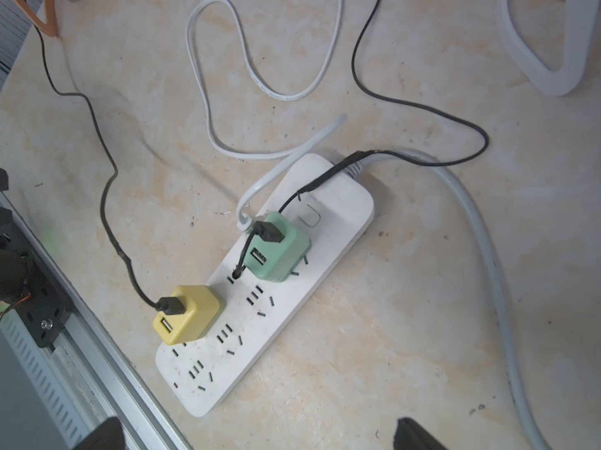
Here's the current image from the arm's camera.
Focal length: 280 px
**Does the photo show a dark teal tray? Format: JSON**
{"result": false}

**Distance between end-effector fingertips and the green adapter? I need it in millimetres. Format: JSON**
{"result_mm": 101}

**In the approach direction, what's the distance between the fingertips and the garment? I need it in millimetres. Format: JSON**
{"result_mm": null}

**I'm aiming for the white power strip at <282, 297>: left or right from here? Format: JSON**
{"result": "right"}

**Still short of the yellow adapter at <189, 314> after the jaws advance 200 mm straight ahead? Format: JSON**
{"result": false}

